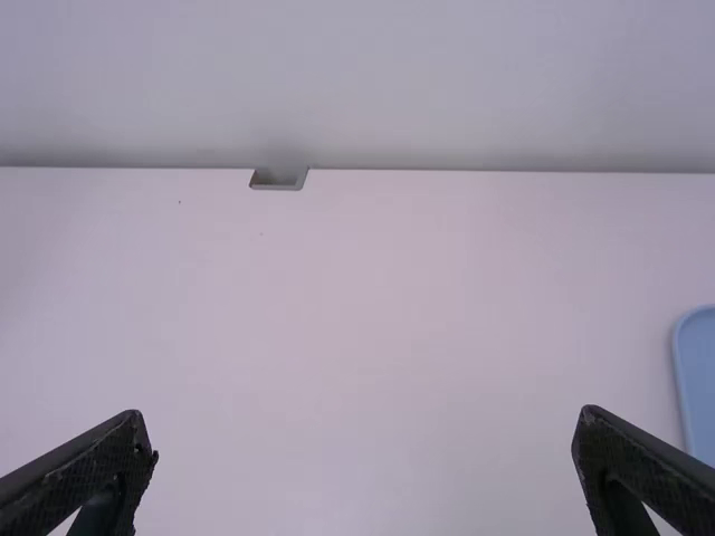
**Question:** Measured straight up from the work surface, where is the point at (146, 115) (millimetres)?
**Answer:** 58 mm

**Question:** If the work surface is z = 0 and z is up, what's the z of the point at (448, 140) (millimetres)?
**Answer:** 18 mm

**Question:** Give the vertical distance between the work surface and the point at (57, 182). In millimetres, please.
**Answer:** 0 mm

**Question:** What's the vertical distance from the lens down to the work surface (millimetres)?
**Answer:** 328 mm

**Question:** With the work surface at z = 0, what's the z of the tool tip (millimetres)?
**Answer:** 231 mm

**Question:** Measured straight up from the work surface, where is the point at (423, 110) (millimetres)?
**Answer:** 54 mm

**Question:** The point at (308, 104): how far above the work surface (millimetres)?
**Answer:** 65 mm

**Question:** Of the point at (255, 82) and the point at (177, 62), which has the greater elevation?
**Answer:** the point at (177, 62)

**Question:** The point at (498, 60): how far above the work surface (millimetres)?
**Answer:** 102 mm

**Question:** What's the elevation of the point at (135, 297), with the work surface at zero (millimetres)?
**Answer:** 0 mm

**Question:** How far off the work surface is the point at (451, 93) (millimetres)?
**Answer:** 71 mm

